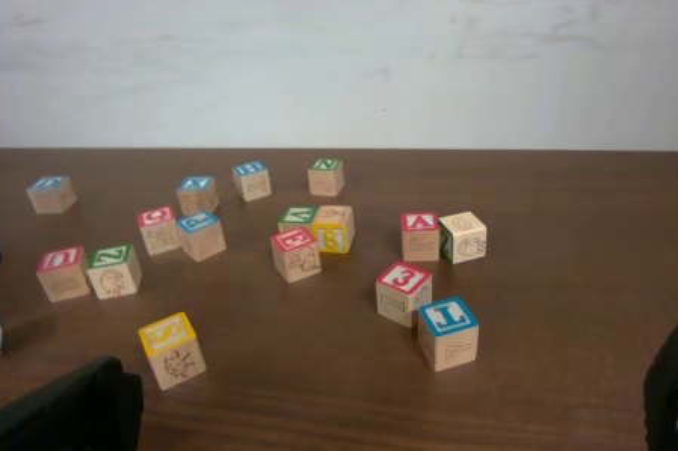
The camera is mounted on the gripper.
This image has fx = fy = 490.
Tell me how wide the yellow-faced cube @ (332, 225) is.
~1.4 inches

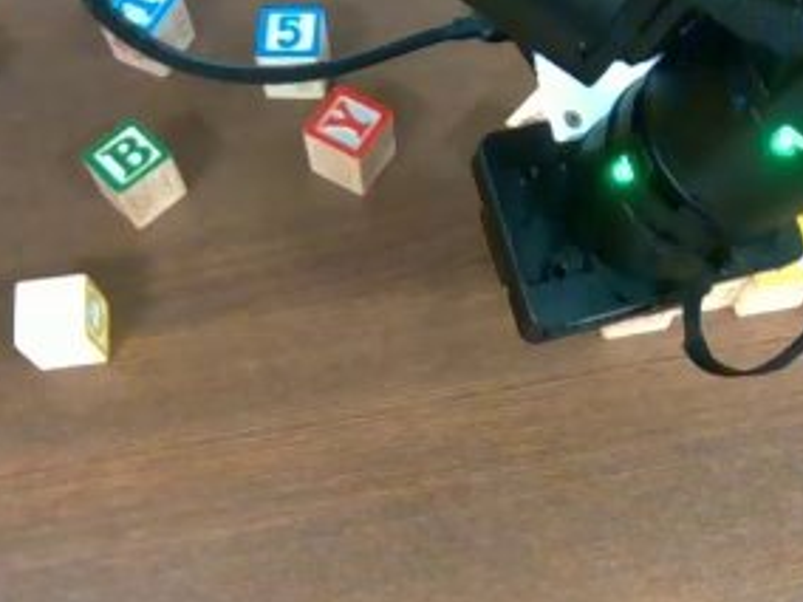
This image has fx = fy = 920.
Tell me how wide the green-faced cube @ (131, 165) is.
~1.3 inches

